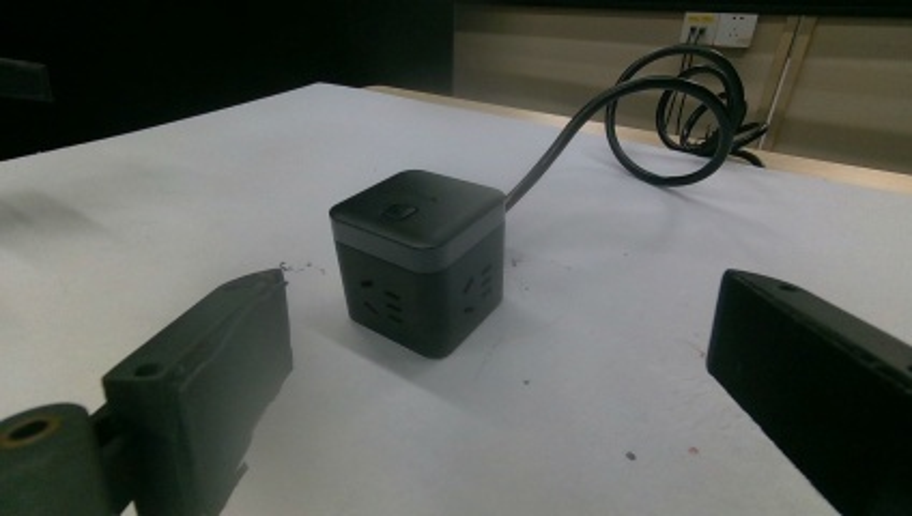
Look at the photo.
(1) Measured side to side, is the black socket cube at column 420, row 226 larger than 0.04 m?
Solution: Yes.
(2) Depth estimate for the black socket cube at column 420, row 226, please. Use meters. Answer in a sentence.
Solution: The black socket cube at column 420, row 226 sits about 0.18 m away.
